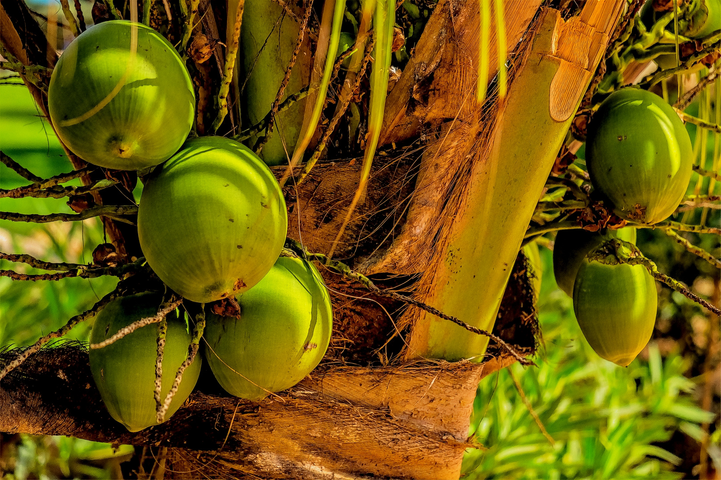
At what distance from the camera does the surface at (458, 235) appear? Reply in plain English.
Around 51.9 inches.
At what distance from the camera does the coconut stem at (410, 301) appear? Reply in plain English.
Around 45.6 inches.
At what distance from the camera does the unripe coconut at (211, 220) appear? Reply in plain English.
Around 38.1 inches.
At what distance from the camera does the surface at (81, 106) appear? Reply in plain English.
Around 37.9 inches.
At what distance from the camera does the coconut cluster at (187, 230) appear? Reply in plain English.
Around 38.1 inches.
